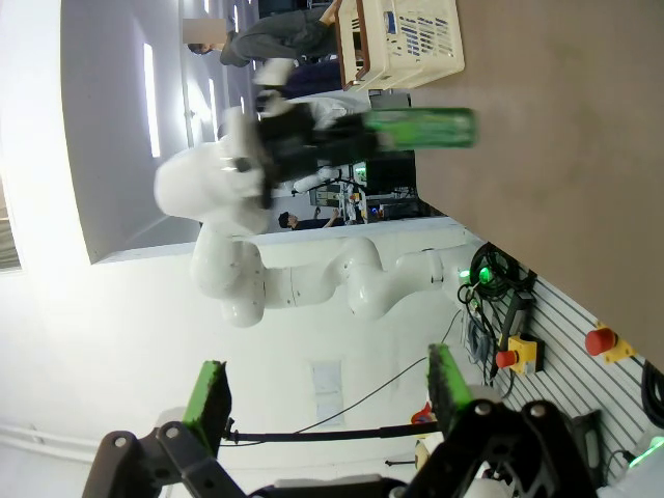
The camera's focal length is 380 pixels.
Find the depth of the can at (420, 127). 40 centimeters.
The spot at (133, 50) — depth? 248 centimeters.
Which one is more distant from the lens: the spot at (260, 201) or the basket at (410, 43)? The basket at (410, 43).
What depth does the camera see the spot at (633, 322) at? 31 centimeters.
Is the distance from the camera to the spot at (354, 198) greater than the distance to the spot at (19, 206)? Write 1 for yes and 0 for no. 1
